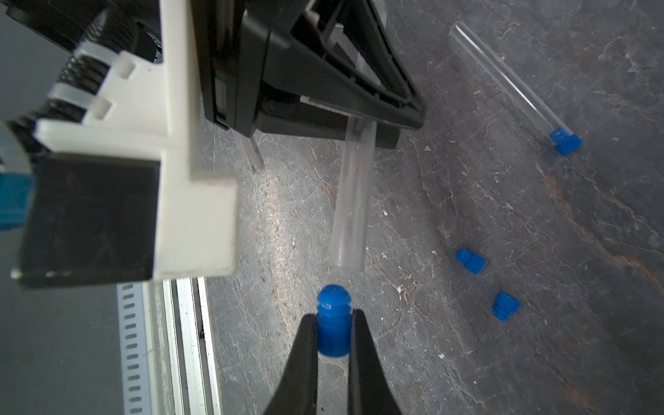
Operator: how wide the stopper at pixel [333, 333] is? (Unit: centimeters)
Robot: 1.4 cm
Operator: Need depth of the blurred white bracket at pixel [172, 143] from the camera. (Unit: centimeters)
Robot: 5.9 cm
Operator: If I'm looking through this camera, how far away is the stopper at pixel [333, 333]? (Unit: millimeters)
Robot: 87 mm
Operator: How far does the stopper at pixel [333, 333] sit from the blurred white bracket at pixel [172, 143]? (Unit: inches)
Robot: 3.1 in
